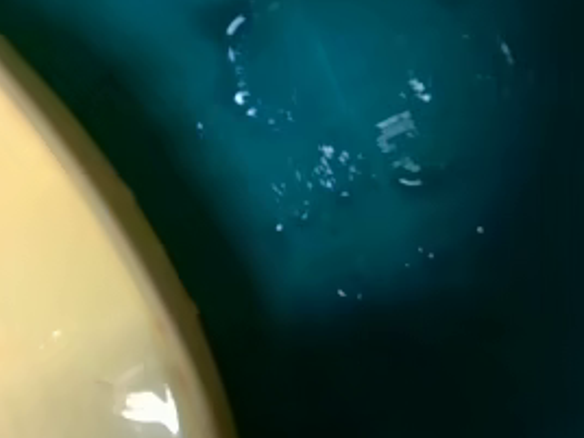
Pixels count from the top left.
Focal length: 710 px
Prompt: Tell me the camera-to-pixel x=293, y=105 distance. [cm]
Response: It's about 7.9 cm away.

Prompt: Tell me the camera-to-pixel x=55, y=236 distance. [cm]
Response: It's about 8.8 cm away.

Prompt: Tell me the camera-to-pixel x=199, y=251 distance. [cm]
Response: It's about 8.5 cm away.

